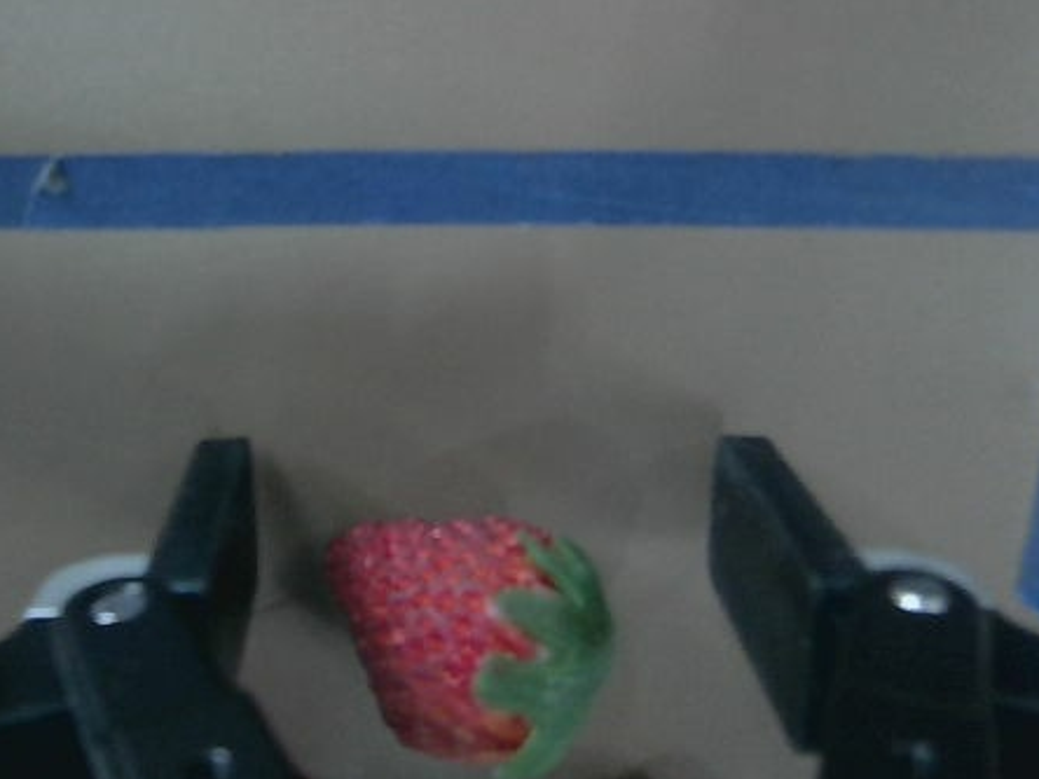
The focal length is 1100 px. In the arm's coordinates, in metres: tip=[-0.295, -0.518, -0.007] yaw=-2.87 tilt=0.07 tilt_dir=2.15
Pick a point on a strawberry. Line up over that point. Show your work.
Strawberry: at (483, 630)
Spot straight below the gripper: (483, 499)
Gap right in the image ≈ -0.002 m
Gap up in the image ≈ 0.001 m
Image right, in the arm's axes = (cos(yaw), sin(yaw)) = (cos(-2.87), sin(-2.87)) = (-0.963, -0.268)
Image up, in the arm's axes = (-sin(yaw), cos(yaw)) = (0.268, -0.963)
Move = gap right * image right + gap up * image up = -0.002 * (-0.963, -0.268) + 0.001 * (0.268, -0.963) = (0.002, 0.000) m
Target = tip + move = (-0.295, -0.518) + (0.002, 0.000) = (-0.293, -0.518) m
Length of the move = sqrt(0.002^2 + 0.000^2) = 0.002 m
Lined up already (within 0.02 m)? 0.002 < 0.02, so yes
